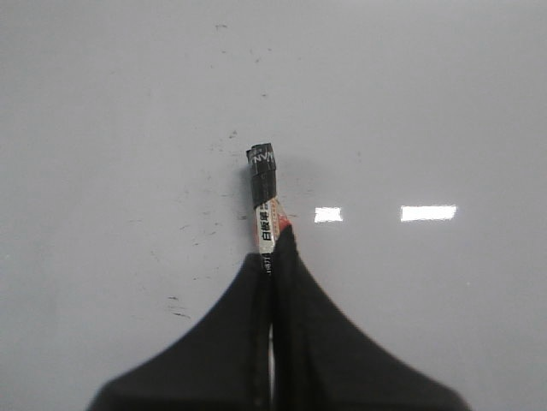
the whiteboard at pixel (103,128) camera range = 34cm
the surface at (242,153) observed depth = 34cm
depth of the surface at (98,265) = 33cm
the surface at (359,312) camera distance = 32cm
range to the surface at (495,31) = 35cm
